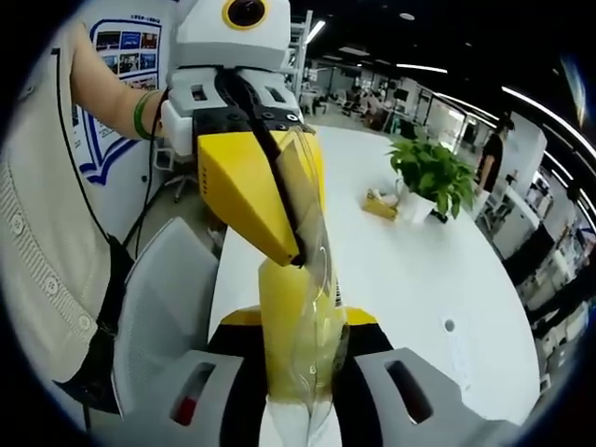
how far is it the surface at (264, 65) to the surface at (337, 93)
No need to be exact. Tell me briefly.
Somewhere around 627 cm.

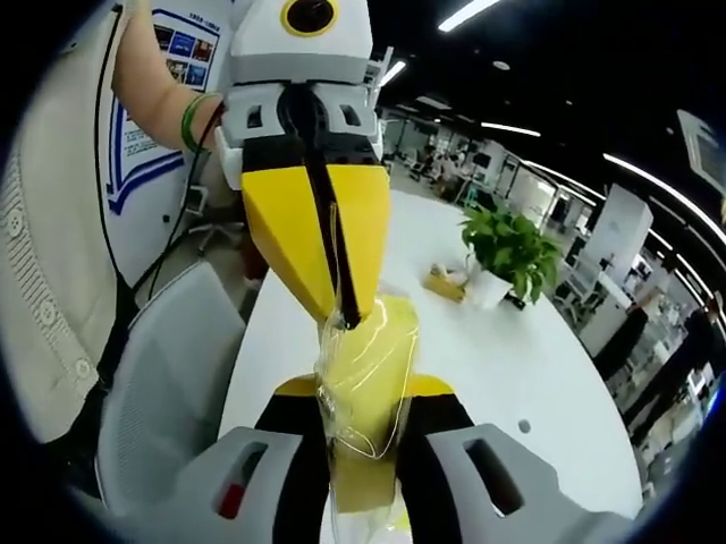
how far is it the surface at (436, 219) to the surface at (241, 283)
No need to be exact. Tell me briefly.
Somewhere around 147 cm.

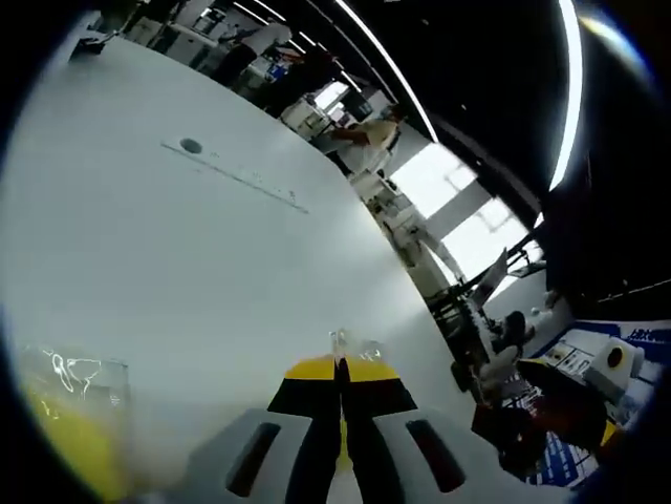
how far is it the surface at (414, 143) to the surface at (480, 238)
No need to be exact. Tell me briefly.
Somewhere around 316 cm.

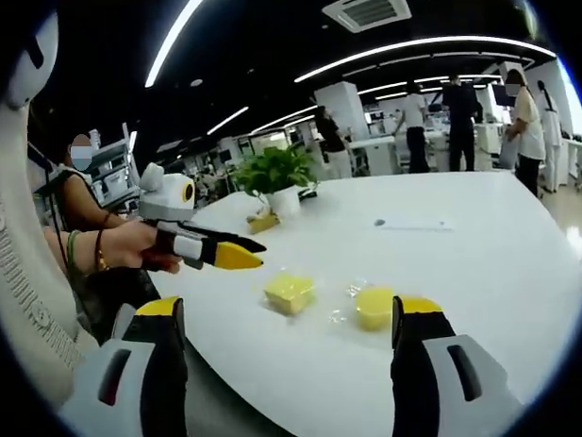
how far is it the surface at (331, 334) to the surface at (450, 263)
No need to be exact. Tell me briefly.
Somewhere around 30 cm.

